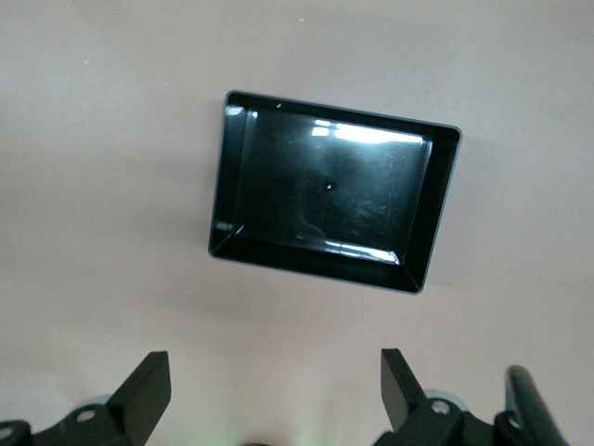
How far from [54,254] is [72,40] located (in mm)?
381

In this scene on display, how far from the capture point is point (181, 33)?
1.866 ft

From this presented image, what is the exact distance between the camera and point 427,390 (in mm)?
657

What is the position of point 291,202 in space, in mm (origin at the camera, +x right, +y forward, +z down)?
(-13, 611, -38)

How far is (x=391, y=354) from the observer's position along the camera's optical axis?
140mm

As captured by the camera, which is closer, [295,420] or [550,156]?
[550,156]

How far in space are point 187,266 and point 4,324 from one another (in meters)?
0.419

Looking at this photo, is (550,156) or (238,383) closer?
(550,156)

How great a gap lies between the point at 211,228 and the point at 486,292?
47.1cm

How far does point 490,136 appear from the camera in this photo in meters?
0.557

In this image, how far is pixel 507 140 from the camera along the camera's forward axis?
55.6 cm

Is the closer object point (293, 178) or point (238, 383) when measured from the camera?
point (293, 178)

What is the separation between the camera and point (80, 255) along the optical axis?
26.37 inches

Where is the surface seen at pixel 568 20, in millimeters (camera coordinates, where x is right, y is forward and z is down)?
(387, 513, -292)

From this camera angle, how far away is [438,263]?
0.610 meters

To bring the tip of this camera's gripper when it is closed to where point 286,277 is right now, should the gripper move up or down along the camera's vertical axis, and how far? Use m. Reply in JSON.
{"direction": "down", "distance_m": 0.034}

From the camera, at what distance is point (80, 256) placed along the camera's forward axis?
67.1cm

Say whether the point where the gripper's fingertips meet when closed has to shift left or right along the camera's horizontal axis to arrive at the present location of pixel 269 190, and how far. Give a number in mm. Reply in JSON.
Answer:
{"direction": "left", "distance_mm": 40}

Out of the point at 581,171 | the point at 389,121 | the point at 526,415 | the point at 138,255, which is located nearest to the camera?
the point at 526,415

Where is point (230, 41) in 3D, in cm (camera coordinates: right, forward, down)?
(-10.9, 56.5, -29.0)

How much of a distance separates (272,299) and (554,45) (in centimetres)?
59.6

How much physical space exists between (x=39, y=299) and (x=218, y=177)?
0.485 m

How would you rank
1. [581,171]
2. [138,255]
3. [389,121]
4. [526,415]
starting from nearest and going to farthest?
[526,415], [389,121], [581,171], [138,255]

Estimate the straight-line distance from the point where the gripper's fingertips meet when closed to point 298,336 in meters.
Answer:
0.521

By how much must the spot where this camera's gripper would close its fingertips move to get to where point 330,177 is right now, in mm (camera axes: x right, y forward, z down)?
(63, 432, -137)

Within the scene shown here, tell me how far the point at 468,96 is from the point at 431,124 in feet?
0.428

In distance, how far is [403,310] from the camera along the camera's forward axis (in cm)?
63.4
